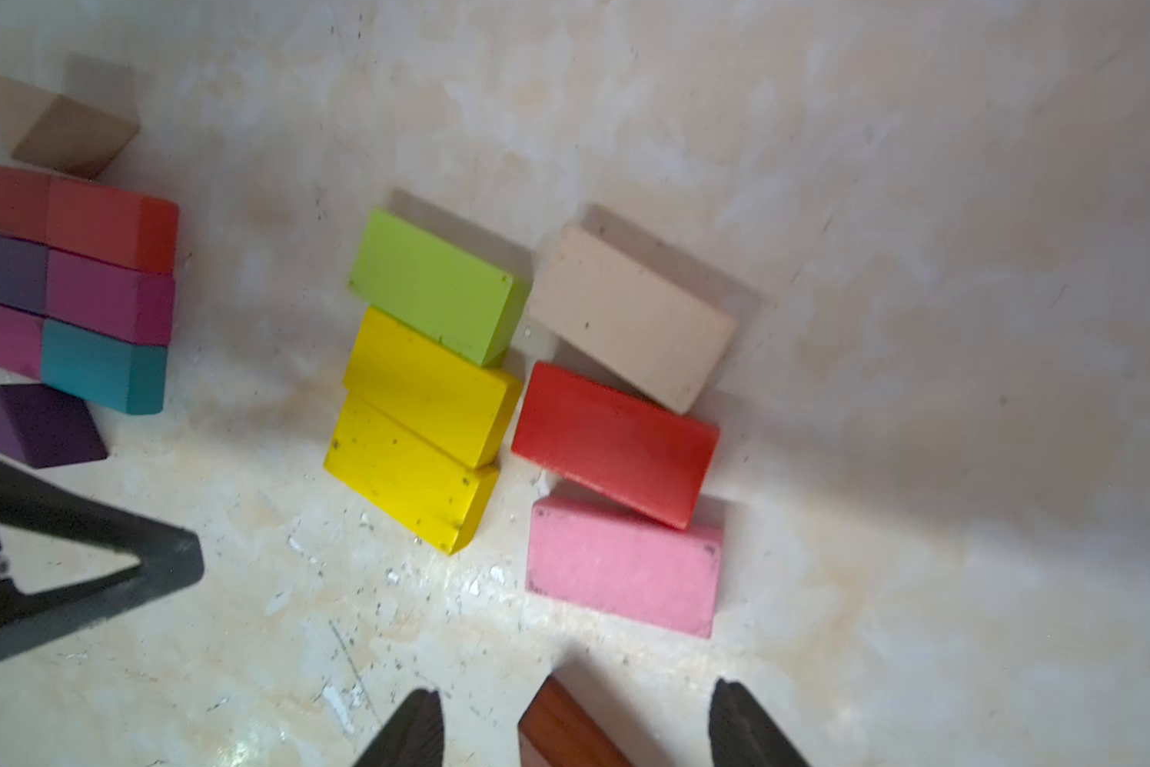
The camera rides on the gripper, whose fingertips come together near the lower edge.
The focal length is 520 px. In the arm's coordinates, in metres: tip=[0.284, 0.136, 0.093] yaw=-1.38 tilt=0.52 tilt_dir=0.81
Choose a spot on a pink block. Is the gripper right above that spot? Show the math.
Pink block: pixel (604, 561)
Going straight down, the gripper lands at: (647, 586)
Offset right in the picture: about -0.014 m
Offset up in the picture: about 0.007 m
Picture right, in the arm's axes = (cos(yaw), sin(yaw)) = (cos(-1.38), sin(-1.38)) = (0.190, -0.982)
Picture up, in the arm's axes = (-sin(yaw), cos(yaw)) = (0.982, 0.190)
Move = offset right * picture right + offset up * picture up = -0.014 * (0.190, -0.982) + 0.007 * (0.982, 0.190) = (0.004, 0.015) m
Goal = tip + move = (0.284, 0.136) + (0.004, 0.015) = (0.288, 0.151) m
Length of the move = sqrt(0.004^2 + 0.015^2) = 0.016 m
Lined up (within 0.02 m)? 0.016 < 0.02, so yes
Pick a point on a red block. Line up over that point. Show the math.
Red block: pixel (619, 445)
Going straight down, the gripper lands at: (647, 586)
Offset right in the picture: about -0.009 m
Offset up in the picture: about 0.042 m
Picture right, in the arm's axes = (cos(yaw), sin(yaw)) = (cos(-1.38), sin(-1.38)) = (0.190, -0.982)
Picture up, in the arm's axes = (-sin(yaw), cos(yaw)) = (0.982, 0.190)
Move = offset right * picture right + offset up * picture up = -0.009 * (0.190, -0.982) + 0.042 * (0.982, 0.190) = (0.040, 0.017) m
Goal = tip + move = (0.284, 0.136) + (0.040, 0.017) = (0.324, 0.153) m
Length of the move = sqrt(0.040^2 + 0.017^2) = 0.043 m
Lined up before moving (within 0.02 m)? 0.043 >= 0.02, so no
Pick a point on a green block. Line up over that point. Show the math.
Green block: pixel (420, 278)
Going straight down, the gripper lands at: (647, 586)
Offset right in the picture: about -0.079 m
Offset up in the picture: about 0.092 m
Picture right, in the arm's axes = (cos(yaw), sin(yaw)) = (cos(-1.38), sin(-1.38)) = (0.190, -0.982)
Picture up, in the arm's axes = (-sin(yaw), cos(yaw)) = (0.982, 0.190)
Move = offset right * picture right + offset up * picture up = -0.079 * (0.190, -0.982) + 0.092 * (0.982, 0.190) = (0.075, 0.095) m
Goal = tip + move = (0.284, 0.136) + (0.075, 0.095) = (0.359, 0.231) m
Length of the move = sqrt(0.075^2 + 0.095^2) = 0.121 m
Lined up before moving (within 0.02 m)? 0.121 >= 0.02, so no
